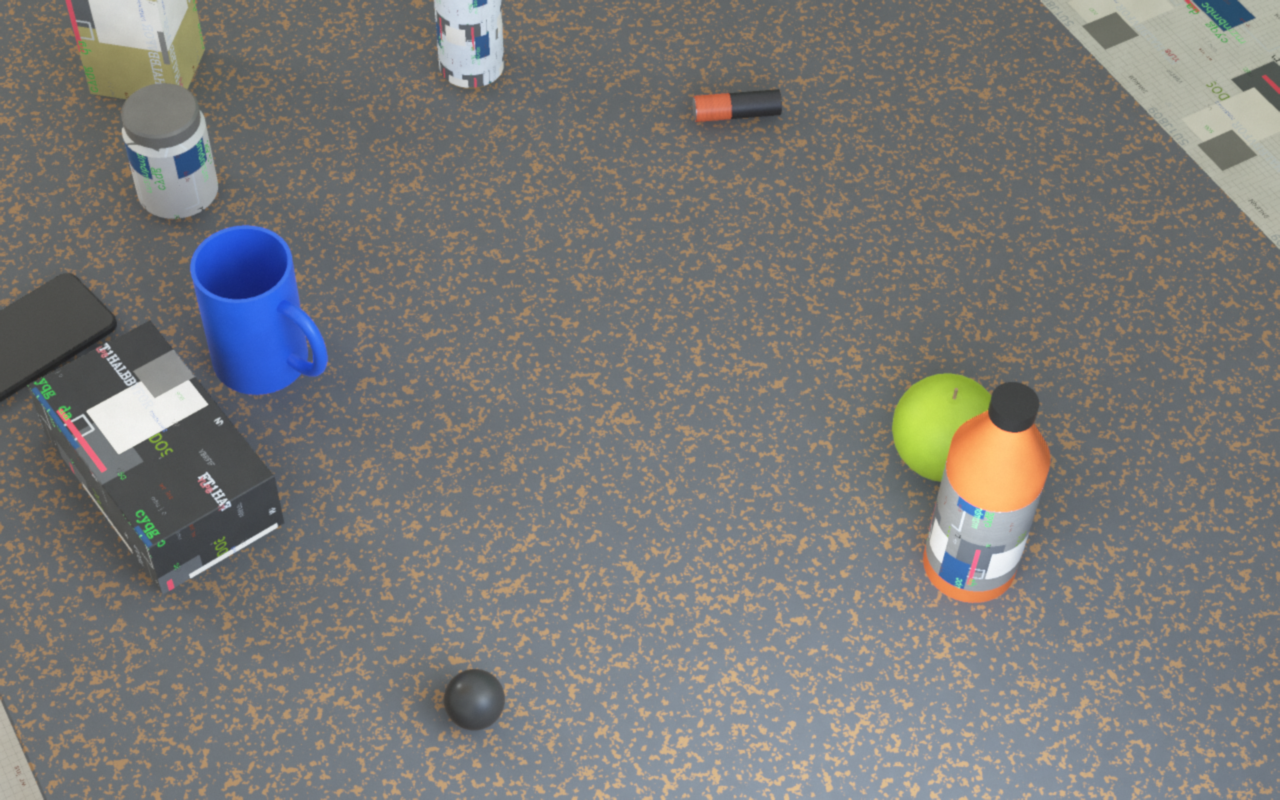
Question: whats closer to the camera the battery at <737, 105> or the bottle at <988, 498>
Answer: The closer one is the bottle.

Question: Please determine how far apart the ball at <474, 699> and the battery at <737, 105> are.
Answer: 0.58 m or so.

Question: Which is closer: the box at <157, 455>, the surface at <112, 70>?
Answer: The box at <157, 455>.

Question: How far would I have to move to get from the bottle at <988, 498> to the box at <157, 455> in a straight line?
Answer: Estimated: 0.56 m.

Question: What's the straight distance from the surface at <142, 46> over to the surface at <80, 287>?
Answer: Close to 0.21 m.

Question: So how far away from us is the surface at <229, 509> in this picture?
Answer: It's roughly 1.41 m from the lens.

